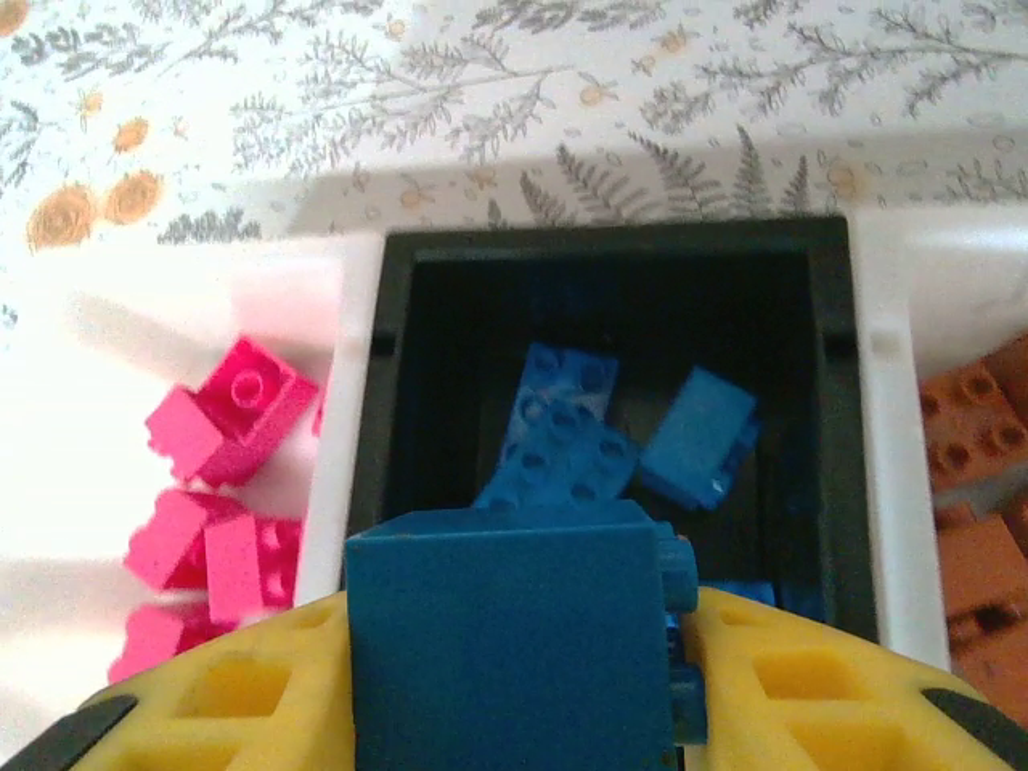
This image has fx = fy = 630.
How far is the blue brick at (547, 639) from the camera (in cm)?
7.6
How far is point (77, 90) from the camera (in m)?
0.335
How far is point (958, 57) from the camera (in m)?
0.239
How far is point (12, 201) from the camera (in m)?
0.322
